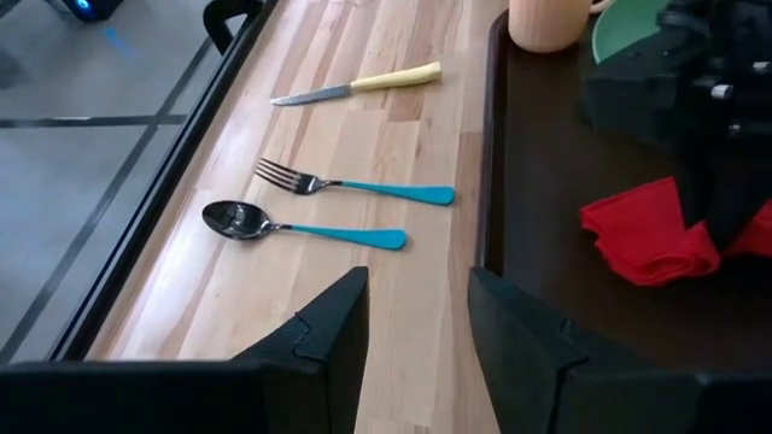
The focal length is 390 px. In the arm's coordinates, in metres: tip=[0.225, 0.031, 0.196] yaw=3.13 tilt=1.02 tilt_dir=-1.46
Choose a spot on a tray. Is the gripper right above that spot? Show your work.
Tray: at (692, 324)
Where the gripper would land: (464, 423)
Gap right in the image ≈ 0.159 m
Gap up in the image ≈ 0.053 m
Image right, in the arm's axes = (cos(yaw), sin(yaw)) = (cos(3.13), sin(3.13)) = (-1.000, 0.012)
Image up, in the arm's axes = (-sin(yaw), cos(yaw)) = (-0.012, -1.000)
Move = gap right · image right + gap up · image up = 0.159 · (-1.000, 0.012) + 0.053 · (-0.012, -1.000) = (-0.160, -0.051) m
New position = tip + move = (0.225, 0.031) + (-0.160, -0.051) = (0.065, -0.020) m
Length of the move = √((-0.160)² + (-0.051)²) = 0.168 m
Lined up (within 0.02 m)? 0.168 ≥ 0.02, so no
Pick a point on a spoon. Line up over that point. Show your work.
Spoon: at (234, 218)
Where the gripper would land: (464, 423)
Gap right in the image ≈ -0.195 m
Gap up in the image ≈ 0.179 m
Image right, in the arm's axes = (cos(yaw), sin(yaw)) = (cos(3.13), sin(3.13)) = (-1.000, 0.012)
Image up, in the arm's axes = (-sin(yaw), cos(yaw)) = (-0.012, -1.000)
Move = gap right · image right + gap up · image up = -0.195 · (-1.000, 0.012) + 0.179 · (-0.012, -1.000) = (0.193, -0.181) m
New position = tip + move = (0.225, 0.031) + (0.193, -0.181) = (0.418, -0.150) m
Length of the move = √(0.193² + (-0.181)²) = 0.265 m
Lined up to begin with (within 0.02 m)? 0.265 ≥ 0.02, so no
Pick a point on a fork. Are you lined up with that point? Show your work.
Fork: at (291, 180)
Where the gripper would land: (464, 423)
Gap right in the image ≈ -0.151 m
Gap up in the image ≈ 0.231 m
Image right, in the arm's axes = (cos(yaw), sin(yaw)) = (cos(3.13), sin(3.13)) = (-1.000, 0.012)
Image up, in the arm's axes = (-sin(yaw), cos(yaw)) = (-0.012, -1.000)
Move = gap right · image right + gap up · image up = -0.151 · (-1.000, 0.012) + 0.231 · (-0.012, -1.000) = (0.148, -0.233) m
New position = tip + move = (0.225, 0.031) + (0.148, -0.233) = (0.373, -0.202) m
Length of the move = √(0.148² + (-0.233)²) = 0.276 m
Lined up (within 0.02 m)? 0.276 ≥ 0.02, so no
